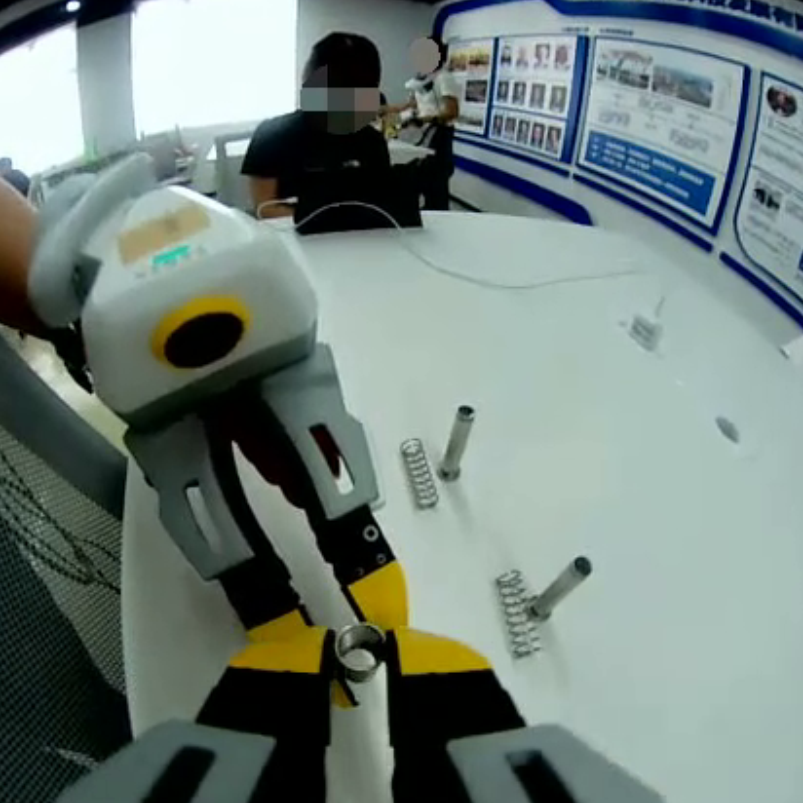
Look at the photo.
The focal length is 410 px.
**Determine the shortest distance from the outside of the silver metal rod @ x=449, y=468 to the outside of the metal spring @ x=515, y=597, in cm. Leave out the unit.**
7.8

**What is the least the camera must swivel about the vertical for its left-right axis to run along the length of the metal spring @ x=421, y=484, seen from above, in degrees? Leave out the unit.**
75

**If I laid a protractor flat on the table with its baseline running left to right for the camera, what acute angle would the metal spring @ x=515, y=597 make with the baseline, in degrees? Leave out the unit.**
80

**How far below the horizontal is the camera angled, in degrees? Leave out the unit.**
41

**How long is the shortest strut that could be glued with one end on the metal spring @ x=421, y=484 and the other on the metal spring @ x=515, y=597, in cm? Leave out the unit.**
6.5

